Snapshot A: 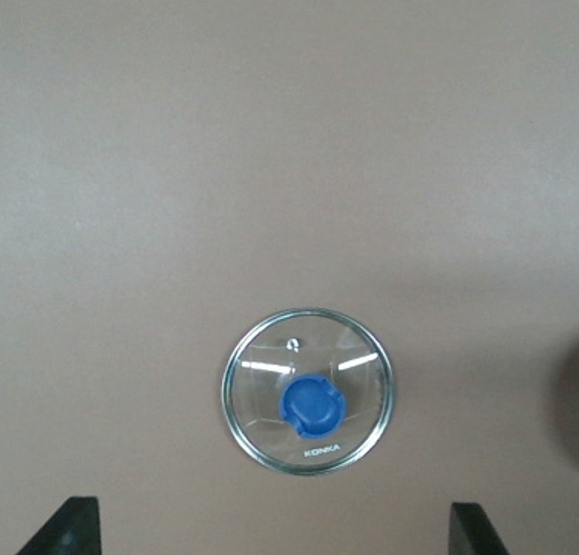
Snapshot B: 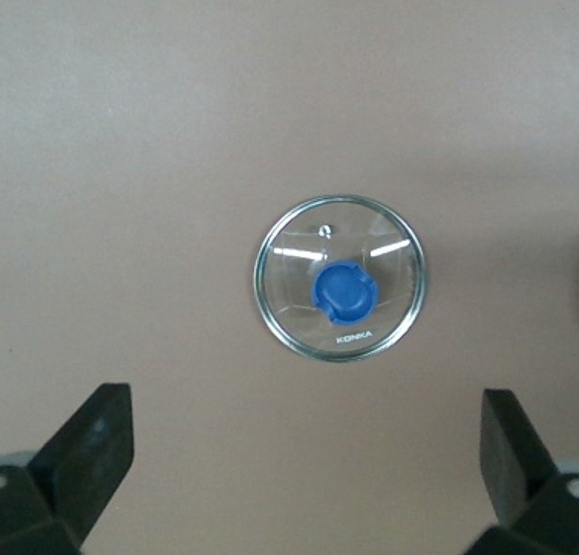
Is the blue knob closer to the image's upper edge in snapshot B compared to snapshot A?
yes

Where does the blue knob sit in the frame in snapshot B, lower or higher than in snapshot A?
higher

